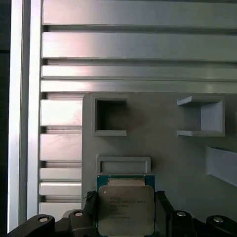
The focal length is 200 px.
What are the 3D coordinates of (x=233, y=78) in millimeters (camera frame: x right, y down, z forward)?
(137, -47, 235)

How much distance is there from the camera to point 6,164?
1.028 m

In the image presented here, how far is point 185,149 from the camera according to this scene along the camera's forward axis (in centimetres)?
22.4

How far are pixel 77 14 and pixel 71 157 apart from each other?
0.167 metres

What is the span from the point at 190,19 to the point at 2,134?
109.4 cm

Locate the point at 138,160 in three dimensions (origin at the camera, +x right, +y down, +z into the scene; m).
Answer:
(0.021, 0.045, 0.210)

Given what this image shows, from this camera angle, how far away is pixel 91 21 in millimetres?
230

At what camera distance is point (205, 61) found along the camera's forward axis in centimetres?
23.5

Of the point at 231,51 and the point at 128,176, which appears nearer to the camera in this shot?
the point at 128,176

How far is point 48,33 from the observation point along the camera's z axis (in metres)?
0.228

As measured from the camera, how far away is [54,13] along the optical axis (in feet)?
0.751

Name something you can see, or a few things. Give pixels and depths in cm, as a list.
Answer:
- cpu (126, 207): 14.6 cm

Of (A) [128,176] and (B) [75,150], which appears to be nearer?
(A) [128,176]

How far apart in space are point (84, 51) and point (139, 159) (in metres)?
0.139

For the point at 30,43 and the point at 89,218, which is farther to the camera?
the point at 30,43

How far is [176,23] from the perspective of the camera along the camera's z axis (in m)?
0.234

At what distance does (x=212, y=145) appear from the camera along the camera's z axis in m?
0.226

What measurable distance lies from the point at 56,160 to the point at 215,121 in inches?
6.97
